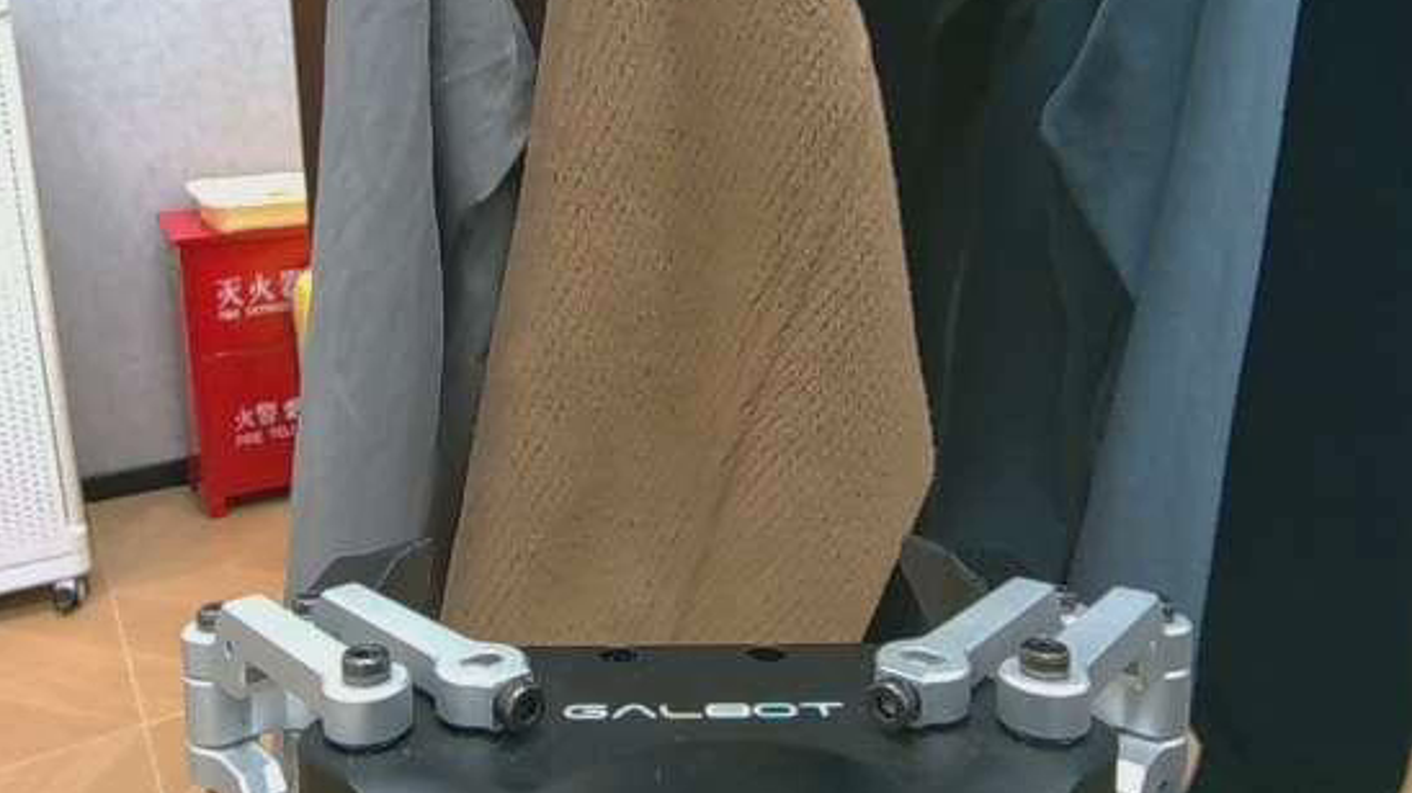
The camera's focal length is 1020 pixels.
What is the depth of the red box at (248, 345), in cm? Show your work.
Actual span ≈ 52.6 cm
Edge pixels: (235, 233), (266, 491)
Span in pixels = √((266 - 235)² + (491 - 233)²) = 260 px
Depth = focal length × actual span / span in pixels = 1020 × 52.6 / 260 = 206.4 cm
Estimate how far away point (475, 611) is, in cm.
33.6
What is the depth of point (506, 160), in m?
0.33
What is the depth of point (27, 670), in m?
1.51
